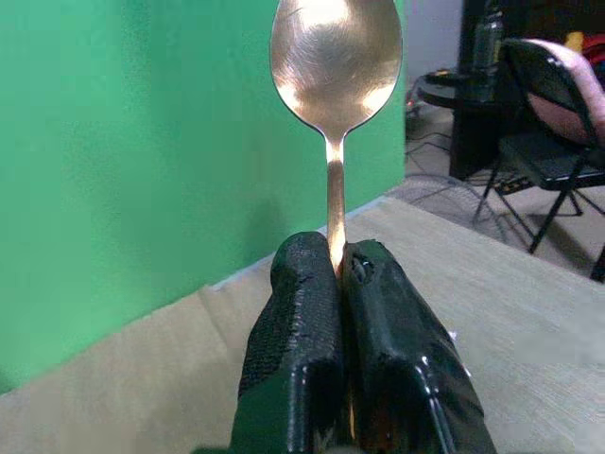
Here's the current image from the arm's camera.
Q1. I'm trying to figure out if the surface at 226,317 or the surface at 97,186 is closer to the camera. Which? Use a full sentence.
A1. In the depth comparison of the surface at 226,317 and the surface at 97,186, the closer one is the surface at 97,186.

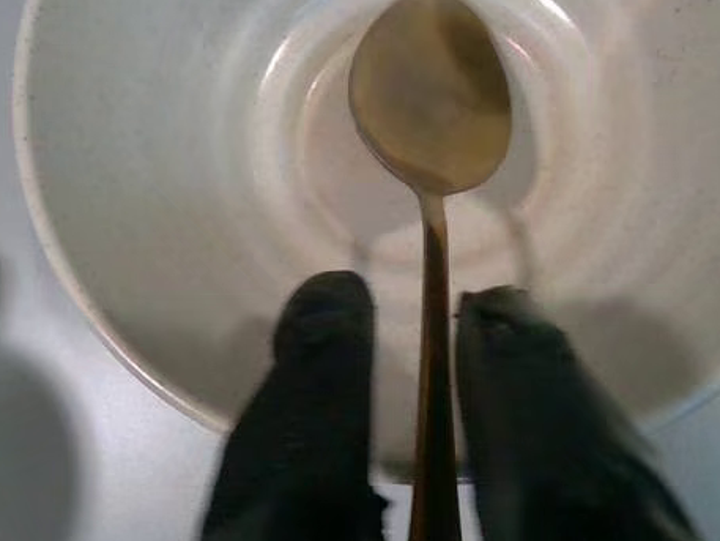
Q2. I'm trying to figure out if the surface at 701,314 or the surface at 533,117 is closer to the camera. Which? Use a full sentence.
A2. In the depth comparison of the surface at 701,314 and the surface at 533,117, the closer one is the surface at 701,314.

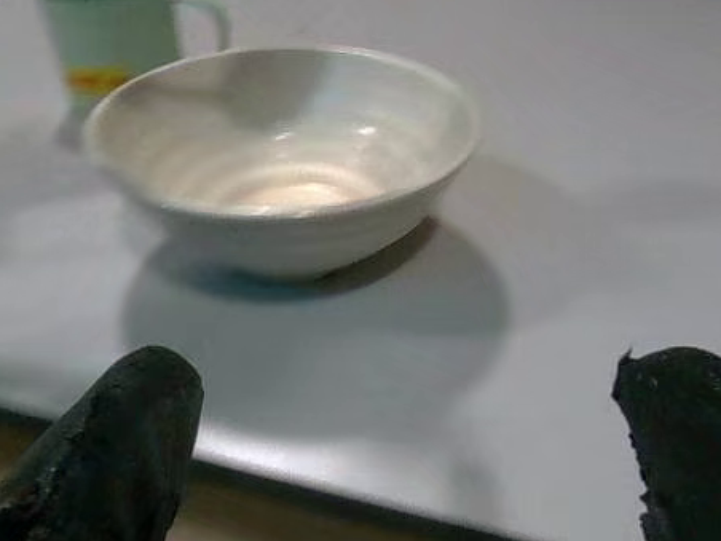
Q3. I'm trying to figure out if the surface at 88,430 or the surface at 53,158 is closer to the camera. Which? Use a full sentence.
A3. In the depth comparison of the surface at 88,430 and the surface at 53,158, the closer one is the surface at 88,430.

